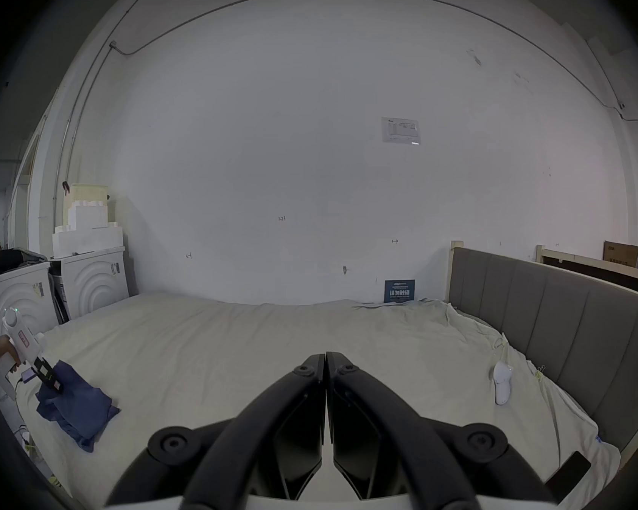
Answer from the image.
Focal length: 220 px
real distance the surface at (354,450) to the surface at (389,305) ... 106.1 centimeters
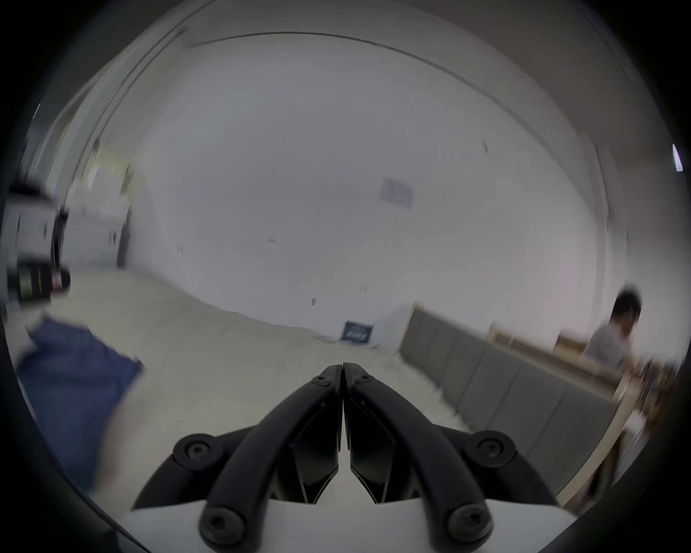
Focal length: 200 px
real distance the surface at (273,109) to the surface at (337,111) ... 46.4 centimeters
